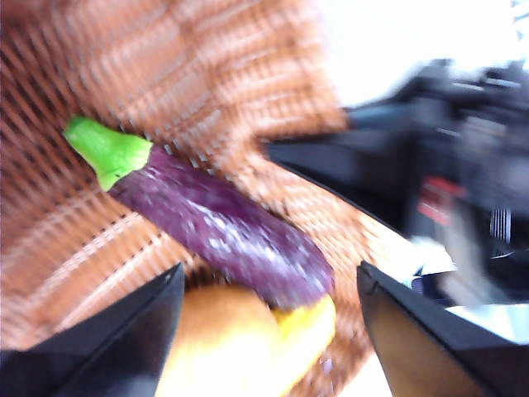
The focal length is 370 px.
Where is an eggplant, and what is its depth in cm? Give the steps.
Pixel: (259, 251)
Endpoints: (177, 240), (218, 179)
Size in the image = √((218 − 177)² + (240 − 179)²) = 73 px
Physical size ≈ 3.7 cm
Depth = focal length × physical size ÷ size in the image = 370 × 3.7 ÷ 73 = 18.8 cm
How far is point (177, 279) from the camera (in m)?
0.103
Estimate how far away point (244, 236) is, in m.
0.193
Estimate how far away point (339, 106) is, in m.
0.187
